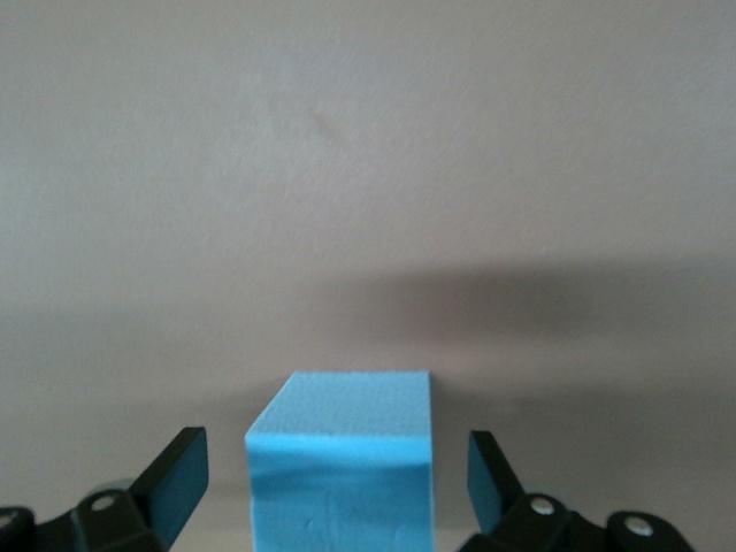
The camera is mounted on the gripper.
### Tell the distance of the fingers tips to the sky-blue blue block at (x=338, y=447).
About 33 mm.

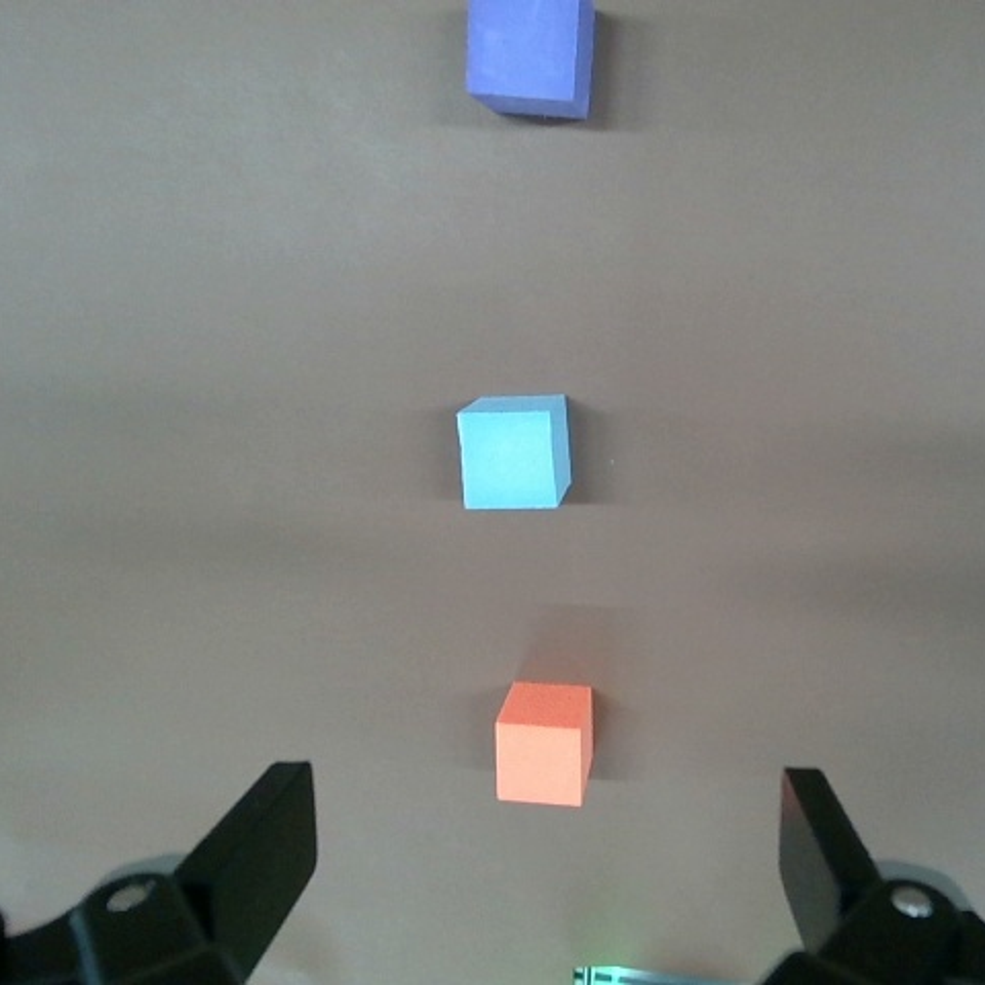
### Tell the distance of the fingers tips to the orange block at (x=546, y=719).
About 410 mm.

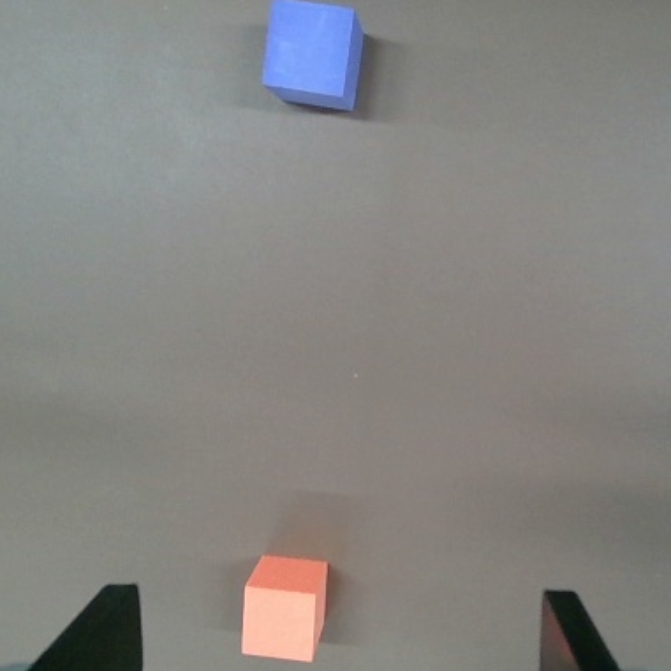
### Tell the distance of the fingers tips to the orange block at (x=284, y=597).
About 434 mm.

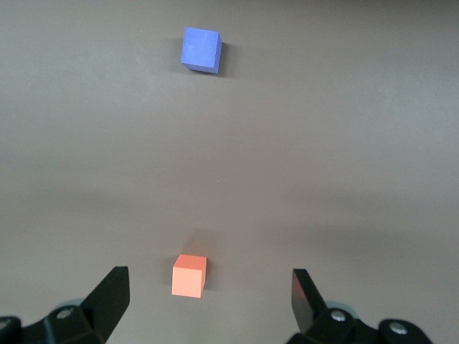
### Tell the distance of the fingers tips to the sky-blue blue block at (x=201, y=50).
About 420 mm.

